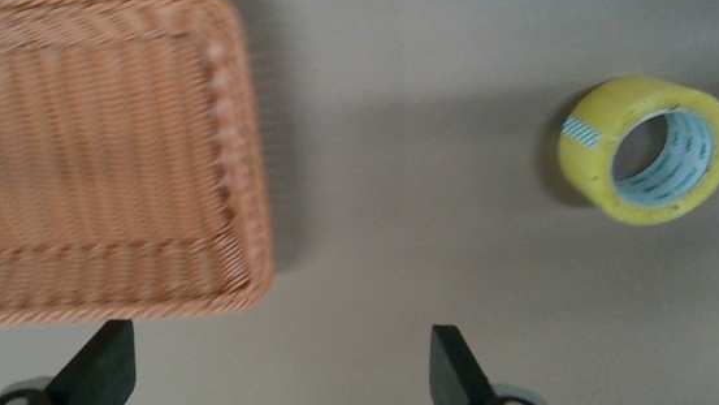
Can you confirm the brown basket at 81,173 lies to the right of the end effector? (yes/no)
no
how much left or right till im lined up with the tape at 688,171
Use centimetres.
right by 30.5
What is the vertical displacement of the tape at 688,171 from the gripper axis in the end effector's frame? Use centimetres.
up by 3.3
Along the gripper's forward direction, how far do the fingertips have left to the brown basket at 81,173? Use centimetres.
25.4
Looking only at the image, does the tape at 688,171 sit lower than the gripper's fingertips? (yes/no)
no
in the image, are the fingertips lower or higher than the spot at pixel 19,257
lower
